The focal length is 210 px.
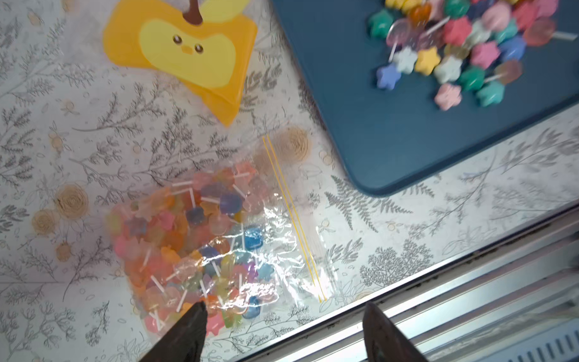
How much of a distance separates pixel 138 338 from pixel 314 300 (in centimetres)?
20.7

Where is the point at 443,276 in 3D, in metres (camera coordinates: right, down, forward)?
(0.170, 0.099, 0.236)

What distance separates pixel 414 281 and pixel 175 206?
0.27m

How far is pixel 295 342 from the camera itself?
23.8 centimetres

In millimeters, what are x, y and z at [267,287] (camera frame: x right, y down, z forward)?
(-24, 109, 229)

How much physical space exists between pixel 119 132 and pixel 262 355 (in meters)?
0.29

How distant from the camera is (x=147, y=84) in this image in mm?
238

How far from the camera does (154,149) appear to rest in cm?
23.8

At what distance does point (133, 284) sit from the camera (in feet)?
0.70

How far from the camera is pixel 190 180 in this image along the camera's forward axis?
239 millimetres

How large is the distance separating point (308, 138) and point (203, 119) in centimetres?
11.7

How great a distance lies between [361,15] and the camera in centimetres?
23.0

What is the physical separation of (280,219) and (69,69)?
0.931 ft

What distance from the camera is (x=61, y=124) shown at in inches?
9.40

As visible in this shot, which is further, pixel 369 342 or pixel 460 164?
pixel 460 164

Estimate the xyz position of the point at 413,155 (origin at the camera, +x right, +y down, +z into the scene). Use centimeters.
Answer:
(13.3, -2.5, 23.3)

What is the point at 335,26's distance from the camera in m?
0.23

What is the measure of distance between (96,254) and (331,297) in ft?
0.89

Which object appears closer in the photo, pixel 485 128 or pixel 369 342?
pixel 369 342

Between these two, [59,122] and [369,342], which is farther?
[59,122]

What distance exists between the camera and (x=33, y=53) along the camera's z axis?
23.9 centimetres
